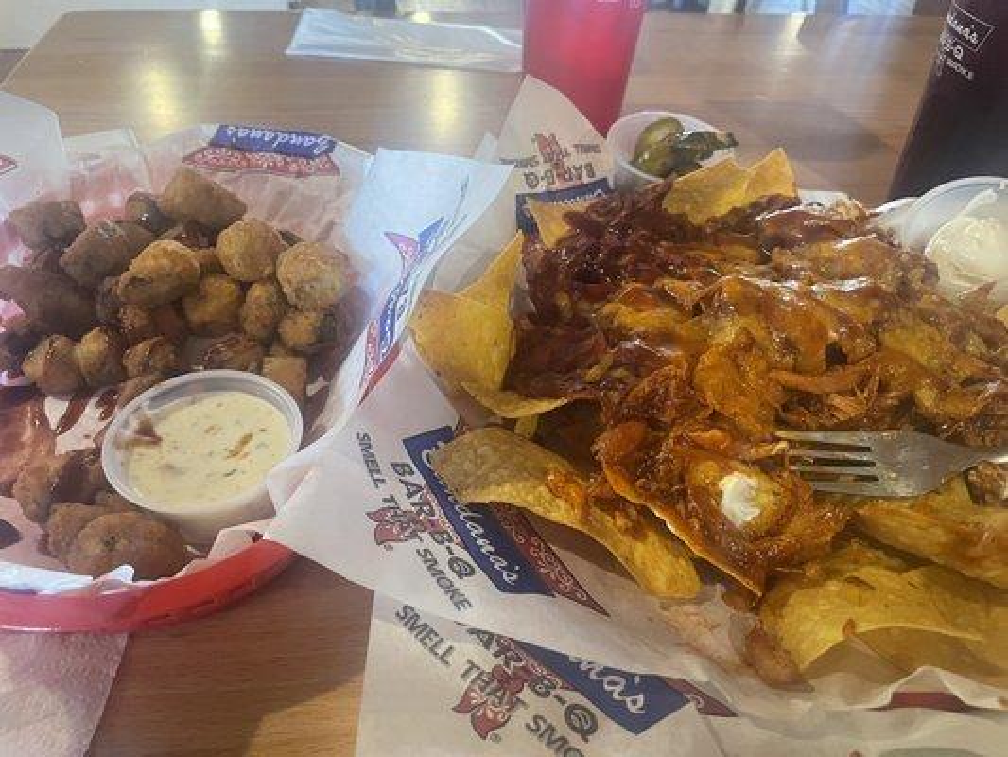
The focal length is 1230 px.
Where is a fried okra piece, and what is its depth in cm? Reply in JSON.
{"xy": [127, 545], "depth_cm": 35.5}
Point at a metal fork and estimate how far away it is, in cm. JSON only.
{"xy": [880, 460], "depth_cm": 37.2}
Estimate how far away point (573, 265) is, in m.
0.431
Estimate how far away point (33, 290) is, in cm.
44.1
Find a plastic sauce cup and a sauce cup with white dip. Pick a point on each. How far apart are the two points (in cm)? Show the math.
Plastic sauce cup: at (208, 511), depth ≈ 37.7 cm
Sauce cup with white dip: at (203, 449), depth ≈ 40.6 cm
Gap in the image plane ≈ 2.0 cm
Depth gap = 40.6 − 37.7 = 2.9 cm
Distance = √(gap in the image plane² + depth gap²) = √(2.0² + 2.9²) = 3.5 cm
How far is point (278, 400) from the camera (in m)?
0.421
